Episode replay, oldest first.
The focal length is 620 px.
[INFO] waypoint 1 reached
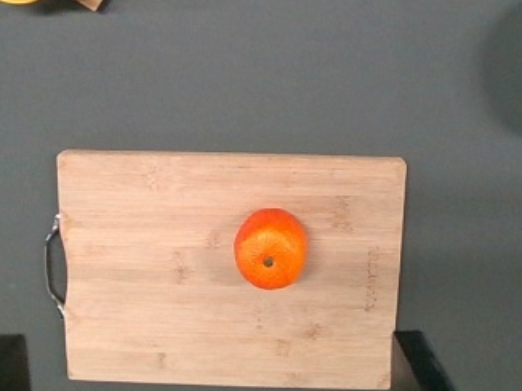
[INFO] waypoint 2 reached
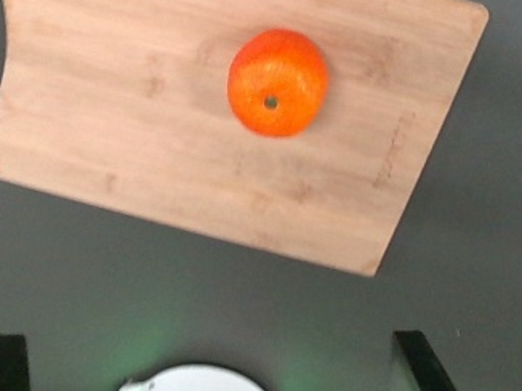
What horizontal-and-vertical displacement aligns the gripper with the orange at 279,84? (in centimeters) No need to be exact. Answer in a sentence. Translate 3 cm right and 8 cm up.
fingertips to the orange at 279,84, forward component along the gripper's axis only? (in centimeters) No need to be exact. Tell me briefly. Still 24 cm.
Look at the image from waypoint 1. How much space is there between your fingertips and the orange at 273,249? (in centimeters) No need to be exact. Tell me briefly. Something like 38 cm.
